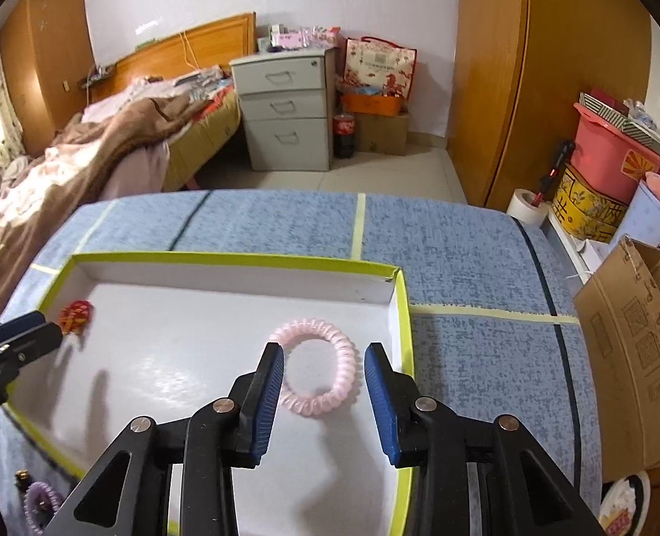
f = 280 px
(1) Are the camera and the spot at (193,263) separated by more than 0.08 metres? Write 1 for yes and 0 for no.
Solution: 1
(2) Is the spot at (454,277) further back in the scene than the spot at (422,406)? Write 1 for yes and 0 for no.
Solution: 1
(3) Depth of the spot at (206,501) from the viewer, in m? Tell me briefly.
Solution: About 0.040 metres from the camera.
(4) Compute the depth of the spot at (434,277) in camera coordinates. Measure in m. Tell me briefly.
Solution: Maybe 0.187 metres.
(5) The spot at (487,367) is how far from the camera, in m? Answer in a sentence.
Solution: The depth is 0.141 metres.
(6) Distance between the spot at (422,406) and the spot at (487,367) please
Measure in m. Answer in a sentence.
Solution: They're about 0.094 metres apart.
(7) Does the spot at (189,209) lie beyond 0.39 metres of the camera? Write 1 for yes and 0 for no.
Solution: 0
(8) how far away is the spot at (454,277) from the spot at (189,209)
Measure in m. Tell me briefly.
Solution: Somewhere around 0.244 metres.
